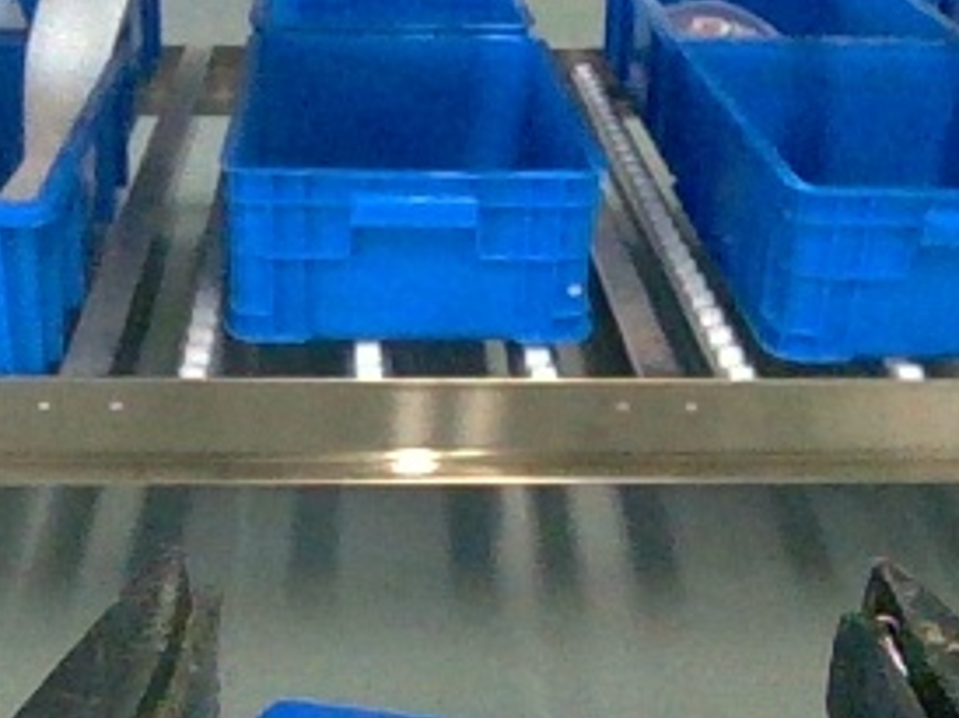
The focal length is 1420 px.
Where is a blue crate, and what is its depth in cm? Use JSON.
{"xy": [411, 176], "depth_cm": 115.6}
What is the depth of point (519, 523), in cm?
155.6
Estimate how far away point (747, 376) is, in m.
1.224
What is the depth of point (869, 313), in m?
1.214
